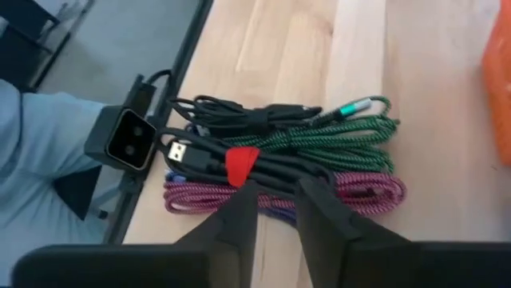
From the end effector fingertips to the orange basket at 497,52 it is 18.2 centimeters.
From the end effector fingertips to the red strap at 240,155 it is 5.8 centimeters.
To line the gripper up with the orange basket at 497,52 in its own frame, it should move 15.1 centimeters right and 5.4 centimeters up.
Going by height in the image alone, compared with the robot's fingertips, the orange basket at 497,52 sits higher.
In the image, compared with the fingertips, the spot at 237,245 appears lower.
